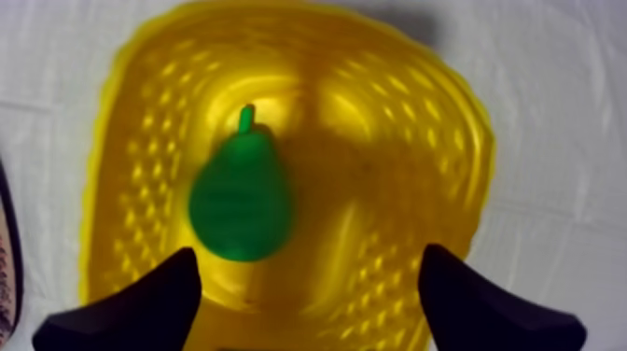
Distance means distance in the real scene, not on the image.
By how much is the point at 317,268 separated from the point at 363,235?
0.041m

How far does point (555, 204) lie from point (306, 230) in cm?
22.6

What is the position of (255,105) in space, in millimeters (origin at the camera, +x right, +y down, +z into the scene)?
(-44, -46, 228)

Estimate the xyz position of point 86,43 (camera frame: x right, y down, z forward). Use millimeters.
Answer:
(-172, -97, 208)

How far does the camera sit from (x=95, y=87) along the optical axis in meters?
0.215

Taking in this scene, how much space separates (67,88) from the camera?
212 millimetres

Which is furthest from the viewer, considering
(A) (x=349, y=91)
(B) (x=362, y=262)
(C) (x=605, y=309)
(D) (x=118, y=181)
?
(C) (x=605, y=309)

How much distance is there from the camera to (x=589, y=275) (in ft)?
1.011

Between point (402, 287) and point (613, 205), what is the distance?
28.0 cm

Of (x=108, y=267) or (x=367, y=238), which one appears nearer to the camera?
(x=108, y=267)

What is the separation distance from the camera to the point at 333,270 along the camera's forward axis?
0.255 metres

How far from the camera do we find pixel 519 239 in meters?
0.281

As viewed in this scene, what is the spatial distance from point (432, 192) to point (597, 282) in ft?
0.977

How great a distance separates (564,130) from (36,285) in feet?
1.588

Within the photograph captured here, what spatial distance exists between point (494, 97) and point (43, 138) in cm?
35.0

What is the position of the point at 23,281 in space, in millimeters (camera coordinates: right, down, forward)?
(-265, 92, 229)

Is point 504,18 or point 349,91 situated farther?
point 504,18

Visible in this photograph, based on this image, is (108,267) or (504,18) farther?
(504,18)

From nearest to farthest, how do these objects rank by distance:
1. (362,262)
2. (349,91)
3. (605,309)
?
(349,91) < (362,262) < (605,309)

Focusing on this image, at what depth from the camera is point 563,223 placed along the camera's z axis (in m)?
0.287

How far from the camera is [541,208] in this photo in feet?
0.917

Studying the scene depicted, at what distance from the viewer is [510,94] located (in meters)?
0.256

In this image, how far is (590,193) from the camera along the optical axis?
286 mm
